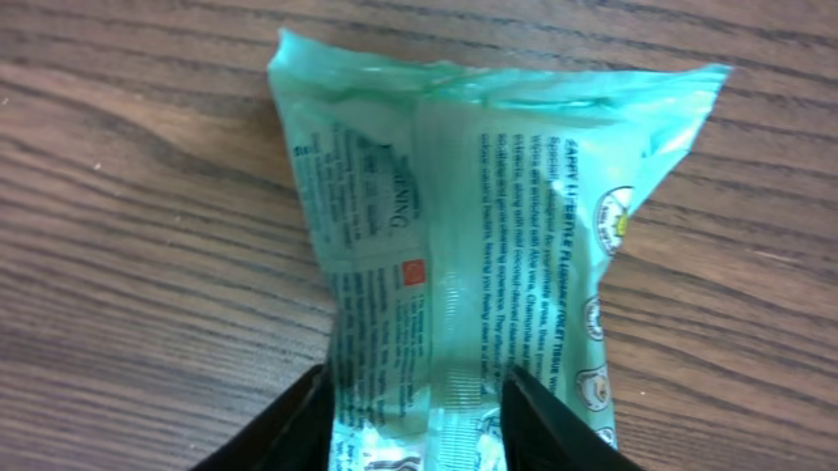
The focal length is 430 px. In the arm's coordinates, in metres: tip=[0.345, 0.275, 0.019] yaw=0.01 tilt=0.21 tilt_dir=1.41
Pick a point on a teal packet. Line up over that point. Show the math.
Teal packet: at (478, 172)
Spot straight below the gripper: (414, 389)
Error right in the image ≈ 0.013 m
Error up in the image ≈ 0.049 m
Image right, in the arm's axes = (cos(yaw), sin(yaw)) = (cos(0.01), sin(0.01)) = (1.000, 0.010)
Image up, in the arm's axes = (-sin(yaw), cos(yaw)) = (-0.010, 1.000)
Move = error right · image right + error up · image up = 0.013 · (1.000, 0.010) + 0.049 · (-0.010, 1.000) = (0.013, 0.049) m
Target = tip + move = (0.345, 0.275) + (0.013, 0.049) = (0.358, 0.324) m
Distance to move = √(0.013² + 0.049²) = 0.051 m
Lined up to begin with (within 0.02 m)? 0.051 ≥ 0.02, so no
